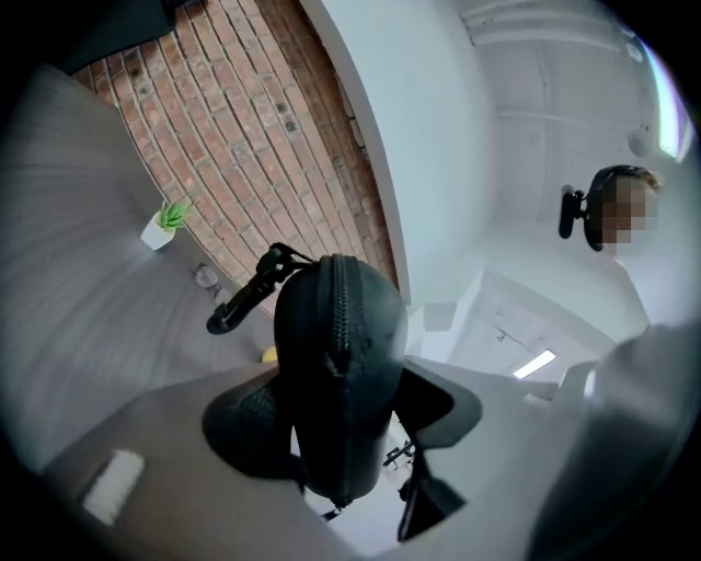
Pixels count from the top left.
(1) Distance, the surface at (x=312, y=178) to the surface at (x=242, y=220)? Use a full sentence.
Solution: The Euclidean distance from the surface at (x=312, y=178) to the surface at (x=242, y=220) measures 27.7 centimetres.
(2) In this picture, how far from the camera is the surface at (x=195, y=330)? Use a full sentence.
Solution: Seen from the camera, the surface at (x=195, y=330) lies at a depth of 22.0 centimetres.
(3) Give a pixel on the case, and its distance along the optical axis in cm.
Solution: (x=338, y=363), 6.4 centimetres
